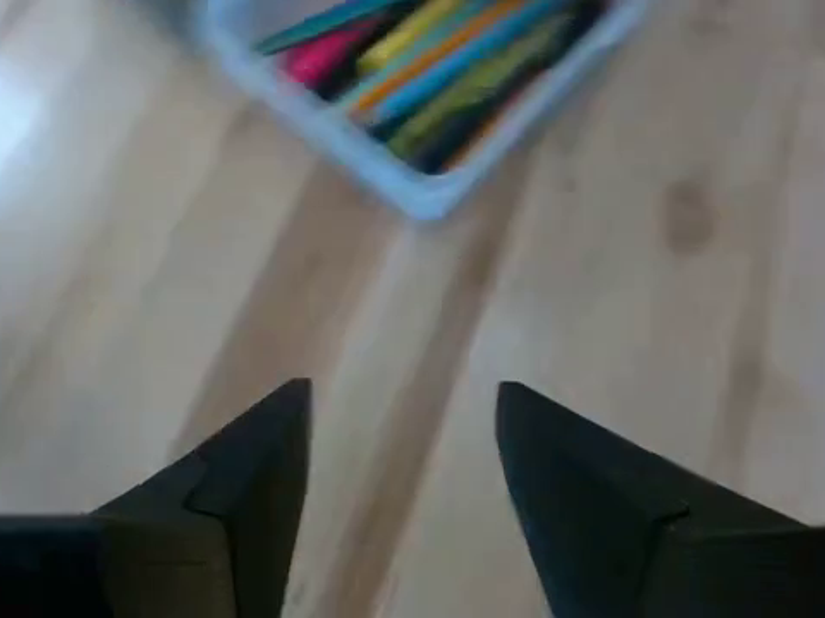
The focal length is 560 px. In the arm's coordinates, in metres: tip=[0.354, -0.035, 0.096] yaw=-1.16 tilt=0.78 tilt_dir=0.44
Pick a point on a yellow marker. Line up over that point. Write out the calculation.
Yellow marker: pixel (396, 42)
Spot straight below the gripper: (401, 484)
Error right in the image ≈ 0.003 m
Error up in the image ≈ 0.194 m
Image right, in the arm's axes = (cos(yaw), sin(yaw)) = (cos(-1.16), sin(-1.16)) = (0.399, -0.917)
Image up, in the arm's axes = (-sin(yaw), cos(yaw)) = (0.917, 0.399)
Move = error right · image right + error up · image up = 0.003 · (0.399, -0.917) + 0.194 · (0.917, 0.399) = (0.179, 0.075) m
New position = tip + move = (0.354, -0.035) + (0.179, 0.075) = (0.533, 0.040) m
Length of the move = √(0.179² + 0.075²) = 0.194 m
Already lined up (within 0.02 m)? 0.194 ≥ 0.02, so no
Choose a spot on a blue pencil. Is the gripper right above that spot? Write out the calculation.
Blue pencil: pixel (415, 93)
Spot straight below the gripper: (401, 484)
Error right in the image ≈ 0.011 m
Error up in the image ≈ 0.164 m
Image right, in the arm's axes = (cos(yaw), sin(yaw)) = (cos(-1.16), sin(-1.16)) = (0.399, -0.917)
Image up, in the arm's axes = (-sin(yaw), cos(yaw)) = (0.917, 0.399)
Move = error right · image right + error up · image up = 0.011 · (0.399, -0.917) + 0.164 · (0.917, 0.399) = (0.155, 0.055) m
New position = tip + move = (0.354, -0.035) + (0.155, 0.055) = (0.509, 0.020) m
Length of the move = √(0.155² + 0.055²) = 0.164 m
Lined up (within 0.02 m)? 0.164 ≥ 0.02, so no
